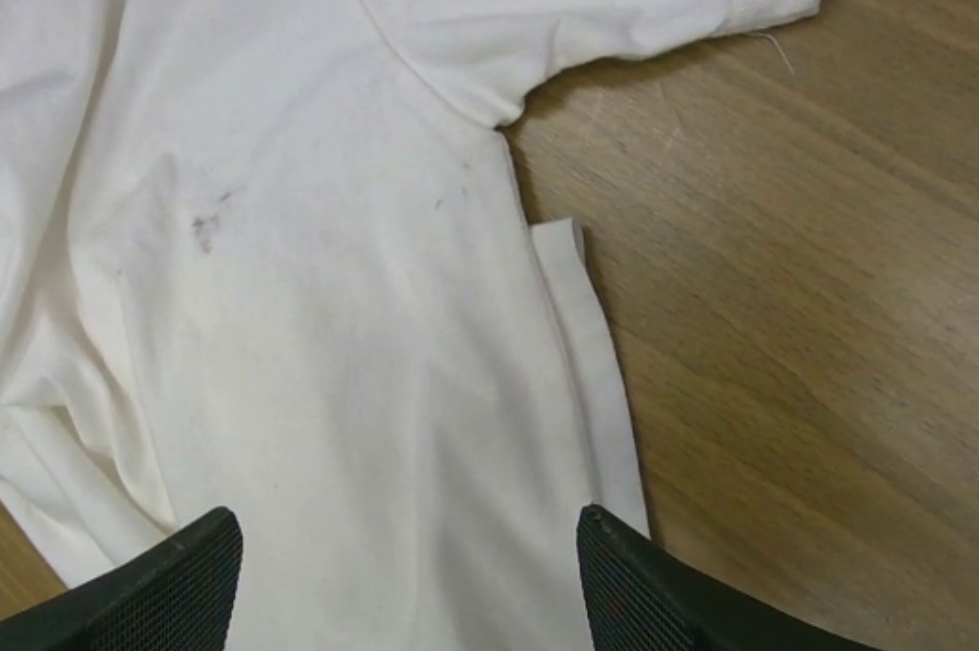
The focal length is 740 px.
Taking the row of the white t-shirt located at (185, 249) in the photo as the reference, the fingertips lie below it.
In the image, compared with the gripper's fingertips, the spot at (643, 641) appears lower.
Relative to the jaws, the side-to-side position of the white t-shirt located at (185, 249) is 79 mm left.
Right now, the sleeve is 147 mm from the gripper tips.
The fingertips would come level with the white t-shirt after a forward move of 132 mm.
